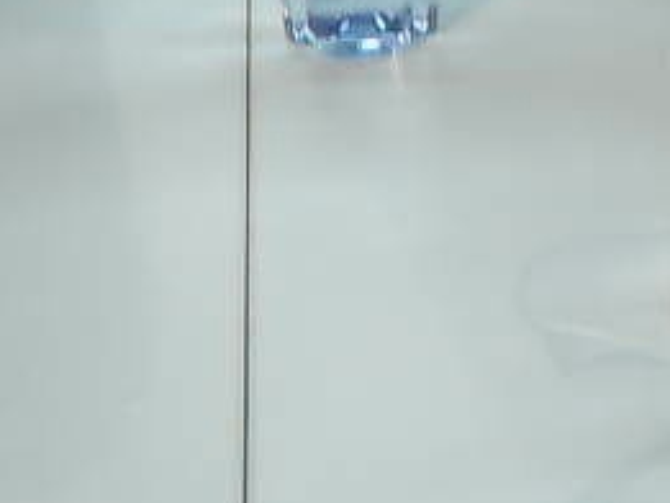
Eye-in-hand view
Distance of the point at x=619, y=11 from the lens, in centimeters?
Maybe 47.5 centimeters.

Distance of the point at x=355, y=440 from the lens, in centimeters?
Maybe 28.3 centimeters.

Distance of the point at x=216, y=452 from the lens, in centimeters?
Maybe 28.3 centimeters.

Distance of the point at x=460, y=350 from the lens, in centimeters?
Maybe 30.8 centimeters.

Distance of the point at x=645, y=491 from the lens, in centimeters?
Maybe 26.2 centimeters.

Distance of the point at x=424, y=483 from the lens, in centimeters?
Maybe 26.9 centimeters.

